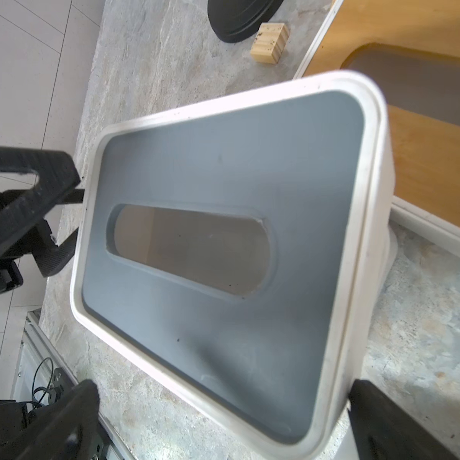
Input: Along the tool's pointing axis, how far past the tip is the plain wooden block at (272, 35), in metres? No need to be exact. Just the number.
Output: 0.27
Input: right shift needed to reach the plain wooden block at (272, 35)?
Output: yes
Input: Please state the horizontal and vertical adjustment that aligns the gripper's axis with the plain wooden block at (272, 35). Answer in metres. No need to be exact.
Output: right: 0.05, up: 0.15
